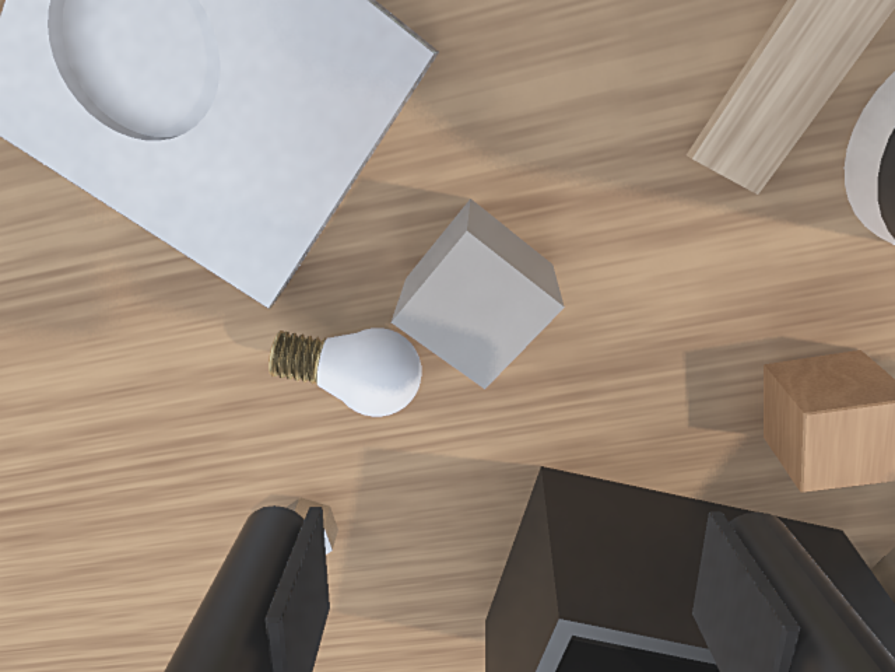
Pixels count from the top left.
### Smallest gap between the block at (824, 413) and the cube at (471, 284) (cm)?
7.1

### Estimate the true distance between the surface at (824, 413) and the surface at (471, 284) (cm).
9.8

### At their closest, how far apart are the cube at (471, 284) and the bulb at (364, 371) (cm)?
1.1

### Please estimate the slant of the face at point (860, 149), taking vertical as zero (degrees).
0

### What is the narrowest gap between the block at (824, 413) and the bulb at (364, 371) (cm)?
10.1

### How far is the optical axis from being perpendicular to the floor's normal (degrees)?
63

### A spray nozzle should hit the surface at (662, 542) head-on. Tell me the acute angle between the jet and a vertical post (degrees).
90

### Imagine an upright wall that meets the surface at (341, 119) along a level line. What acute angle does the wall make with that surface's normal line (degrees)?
0

